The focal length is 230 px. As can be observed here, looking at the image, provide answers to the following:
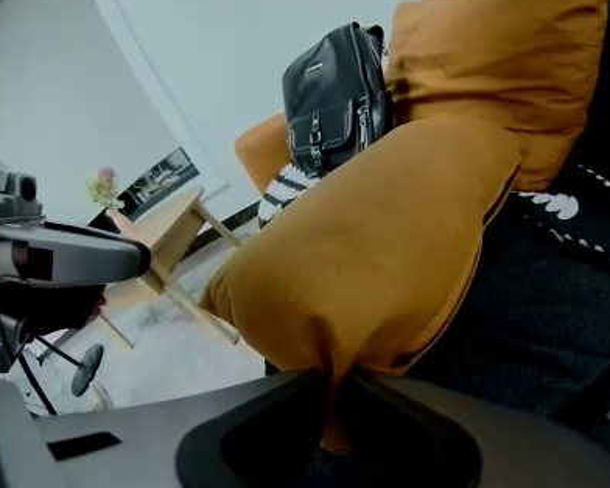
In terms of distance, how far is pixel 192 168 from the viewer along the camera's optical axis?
4.814 ft

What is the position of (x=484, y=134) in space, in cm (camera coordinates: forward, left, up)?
(18.5, -17.6, 11.4)

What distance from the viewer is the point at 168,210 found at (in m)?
0.796

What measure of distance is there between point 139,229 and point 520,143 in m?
1.105

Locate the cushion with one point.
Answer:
(382, 243)

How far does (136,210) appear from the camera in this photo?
5.361ft

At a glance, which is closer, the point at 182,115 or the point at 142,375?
the point at 142,375

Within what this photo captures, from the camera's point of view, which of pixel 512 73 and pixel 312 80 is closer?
pixel 512 73

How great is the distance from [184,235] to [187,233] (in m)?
0.020

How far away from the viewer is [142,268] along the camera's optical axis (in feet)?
0.489

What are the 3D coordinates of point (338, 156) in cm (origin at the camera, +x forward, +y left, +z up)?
(42.5, -6.0, 16.6)

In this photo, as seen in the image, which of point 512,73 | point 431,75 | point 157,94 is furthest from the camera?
point 157,94

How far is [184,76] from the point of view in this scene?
102.9 cm

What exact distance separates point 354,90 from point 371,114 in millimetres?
56

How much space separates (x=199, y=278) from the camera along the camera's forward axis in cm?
136.4

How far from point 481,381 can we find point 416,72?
1.601ft

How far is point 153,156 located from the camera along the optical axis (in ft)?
4.478

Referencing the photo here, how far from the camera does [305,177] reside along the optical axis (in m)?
0.586
